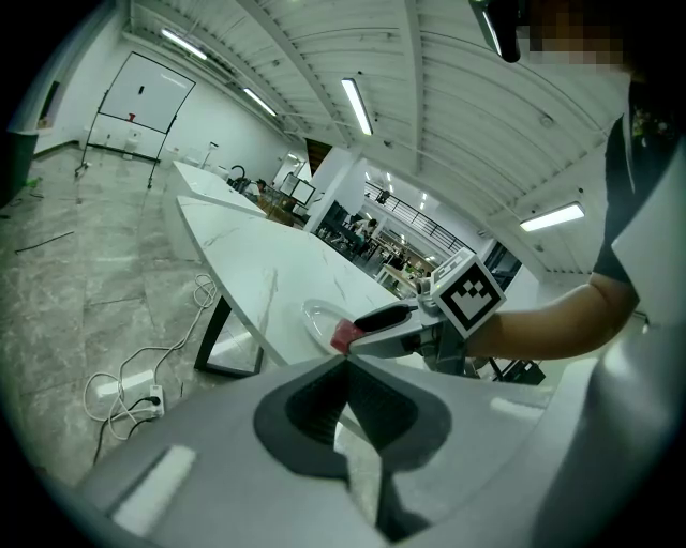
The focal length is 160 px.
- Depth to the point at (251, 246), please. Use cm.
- Approximately 32.6 centimeters
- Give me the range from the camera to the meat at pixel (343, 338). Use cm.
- Approximately 20.1 centimeters
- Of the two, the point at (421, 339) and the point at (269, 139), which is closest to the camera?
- The point at (421, 339)
